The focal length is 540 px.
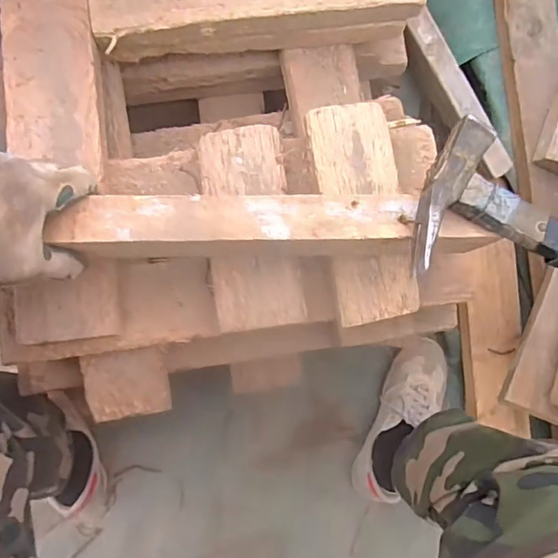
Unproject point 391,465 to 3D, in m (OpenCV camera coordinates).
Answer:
(0.164, 0.270, 0.781)

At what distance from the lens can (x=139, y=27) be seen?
543 millimetres

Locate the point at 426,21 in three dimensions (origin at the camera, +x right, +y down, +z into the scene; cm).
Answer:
(20.3, -35.6, 72.7)

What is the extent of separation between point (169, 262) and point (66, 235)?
13.6 centimetres

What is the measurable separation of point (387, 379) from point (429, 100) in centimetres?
48.4

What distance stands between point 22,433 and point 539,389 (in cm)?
61.8

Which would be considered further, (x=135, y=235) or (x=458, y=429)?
(x=458, y=429)

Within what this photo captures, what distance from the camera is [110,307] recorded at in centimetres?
50.3

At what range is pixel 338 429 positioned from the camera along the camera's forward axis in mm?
878

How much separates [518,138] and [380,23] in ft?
1.025

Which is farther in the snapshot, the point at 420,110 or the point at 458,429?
the point at 420,110

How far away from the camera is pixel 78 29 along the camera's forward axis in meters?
0.536

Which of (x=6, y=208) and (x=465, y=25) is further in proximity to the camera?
(x=465, y=25)

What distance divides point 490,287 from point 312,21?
0.498 m

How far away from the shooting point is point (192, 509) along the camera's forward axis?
32.73 inches

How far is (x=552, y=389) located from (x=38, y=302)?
0.606 m

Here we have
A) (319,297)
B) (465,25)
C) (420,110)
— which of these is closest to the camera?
(319,297)

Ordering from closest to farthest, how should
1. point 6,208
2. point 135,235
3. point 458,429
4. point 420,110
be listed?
point 6,208
point 135,235
point 458,429
point 420,110

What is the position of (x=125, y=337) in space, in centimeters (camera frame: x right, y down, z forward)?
(-15.2, 5.7, 53.3)

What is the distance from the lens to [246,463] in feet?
2.782

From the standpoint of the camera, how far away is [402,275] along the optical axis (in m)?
0.535

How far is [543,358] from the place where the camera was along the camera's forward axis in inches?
27.85

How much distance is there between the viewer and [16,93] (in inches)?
20.50
